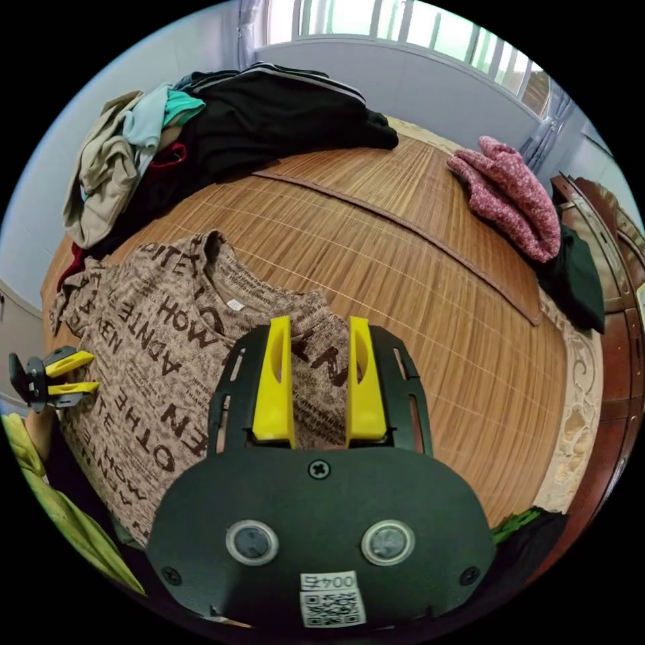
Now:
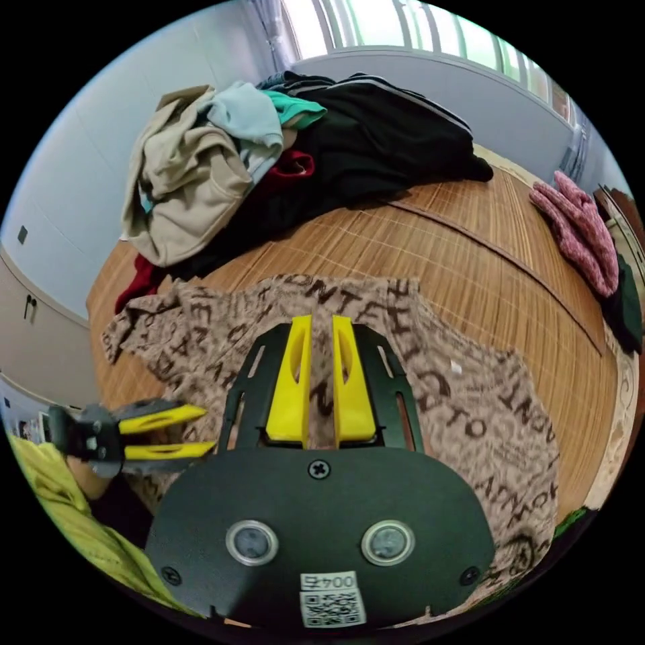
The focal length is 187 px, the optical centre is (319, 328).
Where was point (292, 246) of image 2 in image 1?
[166, 221]
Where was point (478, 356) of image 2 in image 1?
[274, 295]
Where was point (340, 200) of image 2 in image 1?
[211, 177]
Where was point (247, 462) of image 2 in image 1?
on the gripper
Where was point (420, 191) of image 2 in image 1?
[293, 159]
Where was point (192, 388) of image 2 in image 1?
[88, 336]
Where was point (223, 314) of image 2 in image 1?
[108, 278]
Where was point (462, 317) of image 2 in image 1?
[271, 260]
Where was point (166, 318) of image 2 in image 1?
[84, 289]
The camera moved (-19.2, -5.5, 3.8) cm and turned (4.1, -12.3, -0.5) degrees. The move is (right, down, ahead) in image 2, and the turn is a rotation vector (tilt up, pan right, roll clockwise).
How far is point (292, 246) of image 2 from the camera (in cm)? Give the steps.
In image 1: (166, 221)
Lens distortion: too large to triangulate
Depth by eye ≈ 28.9 cm
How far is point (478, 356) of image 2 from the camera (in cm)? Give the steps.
In image 1: (274, 295)
Lens distortion: too large to triangulate
Depth by eye ≈ 17.4 cm
